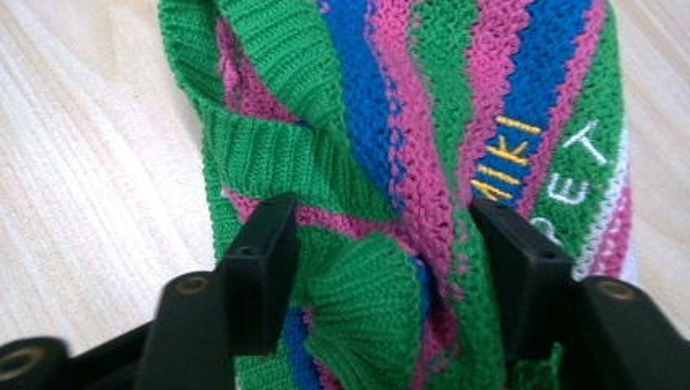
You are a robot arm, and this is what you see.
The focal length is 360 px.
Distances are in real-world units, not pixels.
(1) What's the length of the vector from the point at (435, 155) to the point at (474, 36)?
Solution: 4 centimetres
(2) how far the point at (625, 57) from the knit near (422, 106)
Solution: 9 centimetres
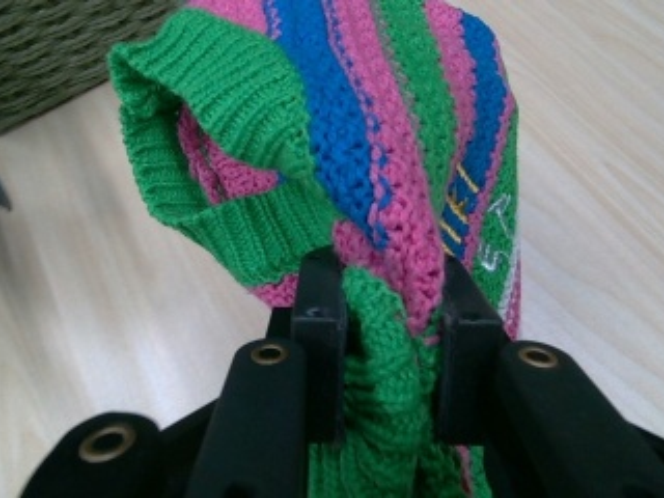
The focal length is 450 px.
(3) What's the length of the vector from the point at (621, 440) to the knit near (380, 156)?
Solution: 6 centimetres
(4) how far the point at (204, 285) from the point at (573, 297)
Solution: 20 centimetres
